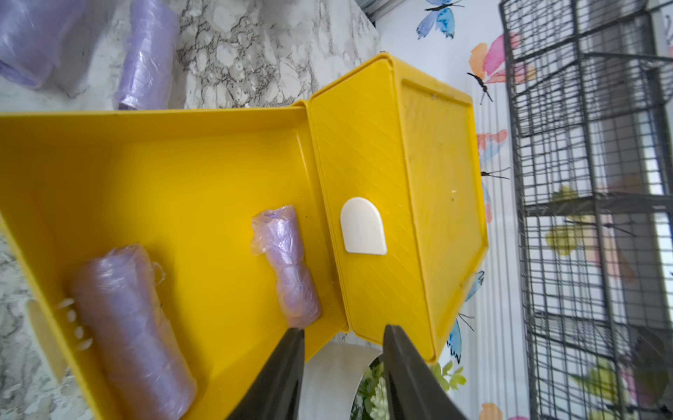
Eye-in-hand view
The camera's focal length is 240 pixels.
Q1. I'm the arm. In my wrist camera, how far is the pulled-out yellow drawer at (182, 174) above or below where I'm pointing?
A. up 3.0 centimeters
B. down 3.0 centimeters
A1. A

Q2. Could you tell me how far to the left or right the pulled-out yellow drawer at (182, 174) is from the fingers?
A. left 11.9 centimeters
B. right 11.9 centimeters
A2. A

